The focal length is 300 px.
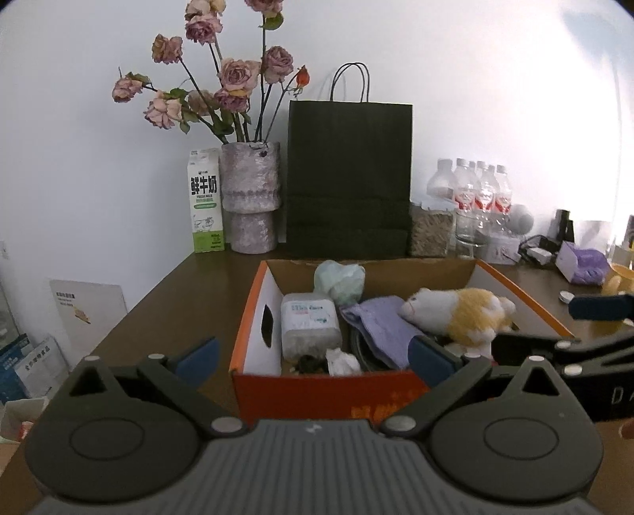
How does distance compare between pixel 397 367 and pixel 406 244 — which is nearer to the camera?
pixel 397 367

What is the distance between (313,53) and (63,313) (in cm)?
127.7

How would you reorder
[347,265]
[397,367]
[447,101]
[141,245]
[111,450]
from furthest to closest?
1. [141,245]
2. [447,101]
3. [347,265]
4. [397,367]
5. [111,450]

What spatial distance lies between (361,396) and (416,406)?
15.5 cm

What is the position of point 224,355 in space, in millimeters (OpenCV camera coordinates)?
(-105, 106, 326)

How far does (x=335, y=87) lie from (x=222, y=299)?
53.0 centimetres

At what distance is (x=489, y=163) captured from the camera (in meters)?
0.64

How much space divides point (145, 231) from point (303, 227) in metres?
0.48

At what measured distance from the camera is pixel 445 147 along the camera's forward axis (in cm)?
64.1

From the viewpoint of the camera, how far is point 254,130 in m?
0.59

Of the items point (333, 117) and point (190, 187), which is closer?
point (333, 117)

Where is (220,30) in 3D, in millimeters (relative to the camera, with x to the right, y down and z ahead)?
(-157, -394, 362)

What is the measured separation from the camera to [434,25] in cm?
51.4

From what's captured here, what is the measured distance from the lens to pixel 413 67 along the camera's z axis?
570mm

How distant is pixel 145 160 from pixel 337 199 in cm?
53.5

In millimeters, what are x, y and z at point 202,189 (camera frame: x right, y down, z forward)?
(-248, -167, 608)

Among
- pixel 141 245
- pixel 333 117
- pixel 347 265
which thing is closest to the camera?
pixel 347 265

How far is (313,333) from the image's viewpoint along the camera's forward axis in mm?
302

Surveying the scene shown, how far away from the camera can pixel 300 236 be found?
61.9cm

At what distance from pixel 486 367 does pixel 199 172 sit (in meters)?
0.65

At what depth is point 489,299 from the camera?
262mm

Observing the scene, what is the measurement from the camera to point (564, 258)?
0.52 m

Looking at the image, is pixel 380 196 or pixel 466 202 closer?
pixel 380 196
